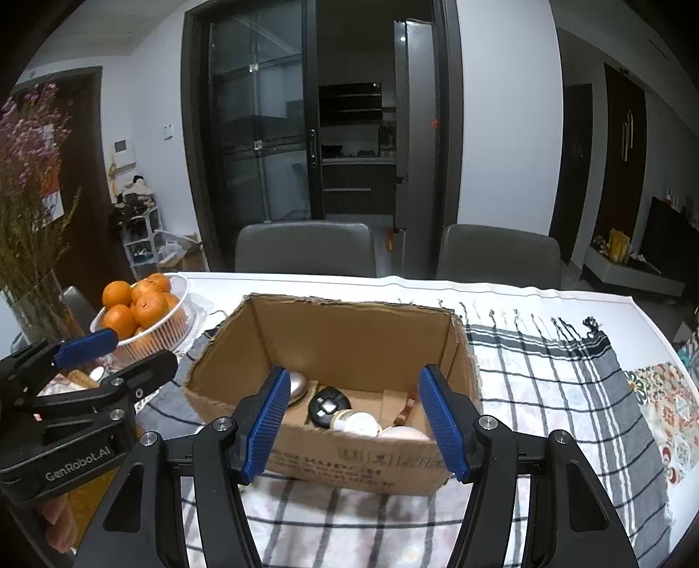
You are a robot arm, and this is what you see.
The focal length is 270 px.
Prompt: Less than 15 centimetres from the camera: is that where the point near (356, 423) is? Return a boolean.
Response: false

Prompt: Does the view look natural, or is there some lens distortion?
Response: There is clear wide-angle distortion, with curved lines and dark corners.

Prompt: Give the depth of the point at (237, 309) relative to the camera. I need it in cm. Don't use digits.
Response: twenty-seven centimetres

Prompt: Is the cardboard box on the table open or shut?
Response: Open at the top

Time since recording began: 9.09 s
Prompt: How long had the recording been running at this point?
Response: The recording had been running for 9.09 s.

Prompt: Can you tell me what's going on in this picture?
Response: Black gripper jaws with blue pads are held in front of a cardboard box containing a few items, on a dining table with a checked cloth and a basket of oranges, with chairs and a kitchen doorway behind.

